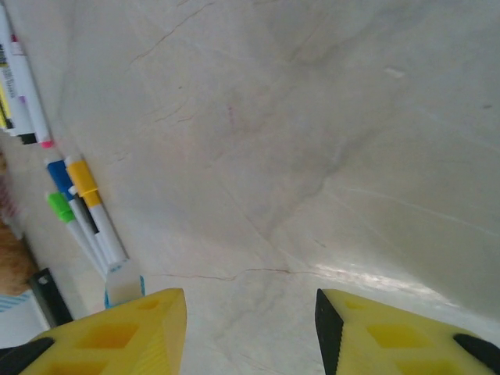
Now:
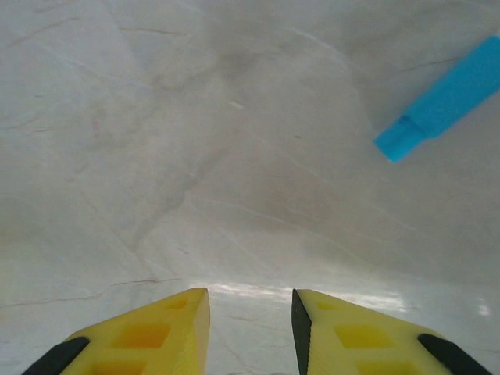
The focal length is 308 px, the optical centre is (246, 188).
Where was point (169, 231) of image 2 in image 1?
[304, 221]
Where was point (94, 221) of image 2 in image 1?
[230, 206]
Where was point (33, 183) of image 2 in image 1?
[177, 169]
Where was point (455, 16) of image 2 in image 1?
out of view
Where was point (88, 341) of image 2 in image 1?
on the gripper
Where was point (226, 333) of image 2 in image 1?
hidden
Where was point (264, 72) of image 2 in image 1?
[438, 22]
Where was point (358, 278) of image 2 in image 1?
out of view
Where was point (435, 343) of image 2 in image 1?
on the gripper
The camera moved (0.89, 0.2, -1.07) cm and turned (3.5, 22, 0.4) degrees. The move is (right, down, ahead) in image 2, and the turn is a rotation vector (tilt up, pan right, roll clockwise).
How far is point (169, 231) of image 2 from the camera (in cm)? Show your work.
Same point in image 1: (304, 221)
Lens distortion: small
Corrected for the turn = (304, 221) rotated by (-3.5, -22, -0.4) degrees = (185, 241)
Parallax in x = 185 − 169 = 16 px
Pixels from centre = 185 − 246 = -61 px
Depth = (focal length × move right − pixels from centre × move ahead) ÷ parallax = (308 × 0.89 − (-61) × (-1.07)) ÷ 16 = (274.12 − 65.27) ÷ 16 = 208.85 ÷ 16 = 13.1 cm
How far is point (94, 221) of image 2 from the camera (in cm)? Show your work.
Same point in image 1: (230, 206)
Lens distortion: small
Corrected for the turn = (230, 206) rotated by (-3.5, -22, -0.4) degrees = (102, 229)
Parallax in x = 102 − 94 = 8 px, too small to triangulate
Estimated depth ≈ 13.8 cm
